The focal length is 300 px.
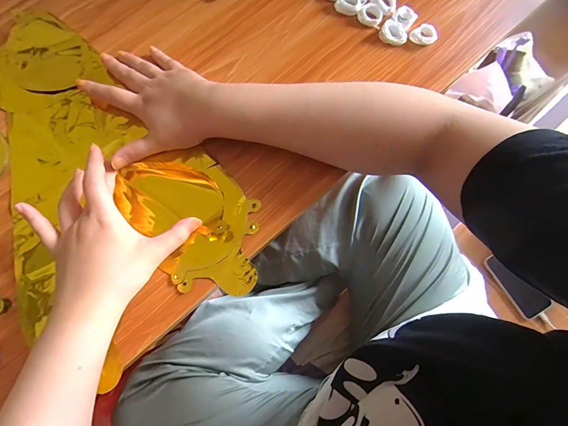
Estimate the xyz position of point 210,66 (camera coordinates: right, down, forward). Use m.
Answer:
(-0.092, -0.182, 0.367)

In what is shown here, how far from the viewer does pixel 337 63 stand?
366mm

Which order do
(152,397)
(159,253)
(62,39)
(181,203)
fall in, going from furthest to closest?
1. (152,397)
2. (62,39)
3. (181,203)
4. (159,253)

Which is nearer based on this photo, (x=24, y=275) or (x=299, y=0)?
(x=24, y=275)

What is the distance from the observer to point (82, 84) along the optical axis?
0.33 meters

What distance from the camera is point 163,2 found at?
38.9cm

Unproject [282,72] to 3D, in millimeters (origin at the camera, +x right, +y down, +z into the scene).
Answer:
(-2, -176, 370)

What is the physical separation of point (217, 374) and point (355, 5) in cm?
54.8

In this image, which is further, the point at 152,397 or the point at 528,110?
the point at 528,110

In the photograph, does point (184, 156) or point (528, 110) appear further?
point (528, 110)

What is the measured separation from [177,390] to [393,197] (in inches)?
16.97

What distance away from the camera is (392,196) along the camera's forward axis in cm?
47.6

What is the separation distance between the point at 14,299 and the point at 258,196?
0.27 meters

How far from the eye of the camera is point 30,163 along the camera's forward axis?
339 mm

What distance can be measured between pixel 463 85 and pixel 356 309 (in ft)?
3.06

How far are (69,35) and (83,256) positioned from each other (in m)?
0.30

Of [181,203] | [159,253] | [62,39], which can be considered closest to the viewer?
[159,253]

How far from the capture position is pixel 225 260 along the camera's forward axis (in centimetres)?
31.4

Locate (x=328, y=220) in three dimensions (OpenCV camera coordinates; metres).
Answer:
(0.076, 0.013, 0.500)

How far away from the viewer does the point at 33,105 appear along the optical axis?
0.35m

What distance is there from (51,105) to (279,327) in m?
0.44

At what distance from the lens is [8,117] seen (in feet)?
1.15

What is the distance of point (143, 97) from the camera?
33.0 centimetres
